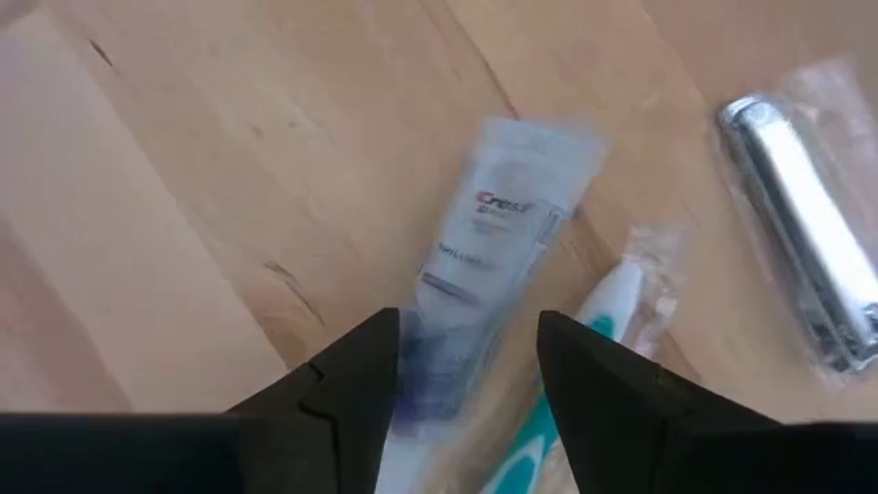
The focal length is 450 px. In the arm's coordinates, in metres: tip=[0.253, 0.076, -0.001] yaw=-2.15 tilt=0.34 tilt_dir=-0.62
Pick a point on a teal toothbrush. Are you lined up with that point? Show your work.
Teal toothbrush: at (616, 298)
Going straight down, the gripper lands at: (477, 326)
Error right in the picture ≈ 0.038 m
Error up in the picture ≈ 0.006 m
Picture right, in the arm's axes = (cos(yaw), sin(yaw)) = (cos(-2.15), sin(-2.15)) = (-0.547, -0.837)
Picture up, in the arm's axes = (-sin(yaw), cos(yaw)) = (0.837, -0.547)
Move = error right · picture right + error up · picture up = 0.038 · (-0.547, -0.837) + 0.006 · (0.837, -0.547) = (-0.016, -0.035) m
New position = tip + move = (0.253, 0.076) + (-0.016, -0.035) = (0.237, 0.041) m
Distance to move = √((-0.016)² + (-0.035)²) = 0.038 m
Lined up (within 0.02 m)? 0.038 ≥ 0.02, so no
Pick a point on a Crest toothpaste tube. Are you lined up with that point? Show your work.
Crest toothpaste tube: at (487, 262)
Going straight down, the gripper lands at: (477, 326)
Error right in the picture ≈ 0.003 m
Error up in the picture ≈ 0.015 m
Picture right, in the arm's axes = (cos(yaw), sin(yaw)) = (cos(-2.15), sin(-2.15)) = (-0.547, -0.837)
Picture up, in the arm's axes = (-sin(yaw), cos(yaw)) = (0.837, -0.547)
Move = error right · picture right + error up · picture up = 0.003 · (-0.547, -0.837) + 0.015 · (0.837, -0.547) = (0.011, -0.011) m
New position = tip + move = (0.253, 0.076) + (0.011, -0.011) = (0.264, 0.065) m
Distance to move = √(0.011² + (-0.011)²) = 0.016 m
Lined up (within 0.02 m)? 0.016 < 0.02, so yes
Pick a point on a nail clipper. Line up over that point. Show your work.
Nail clipper: at (801, 233)
Going straight down, the gripper lands at: (477, 326)
Error right in the picture ≈ 0.088 m
Error up in the picture ≈ 0.023 m
Picture right, in the arm's axes = (cos(yaw), sin(yaw)) = (cos(-2.15), sin(-2.15)) = (-0.547, -0.837)
Picture up, in the arm's axes = (-sin(yaw), cos(yaw)) = (0.837, -0.547)
Move = error right · picture right + error up · picture up = 0.088 · (-0.547, -0.837) + 0.023 · (0.837, -0.547) = (-0.029, -0.086) m
New position = tip + move = (0.253, 0.076) + (-0.029, -0.086) = (0.224, -0.010) m
Distance to move = √((-0.029)² + (-0.086)²) = 0.091 m
Already lined up (within 0.02 m)? 0.091 ≥ 0.02, so no
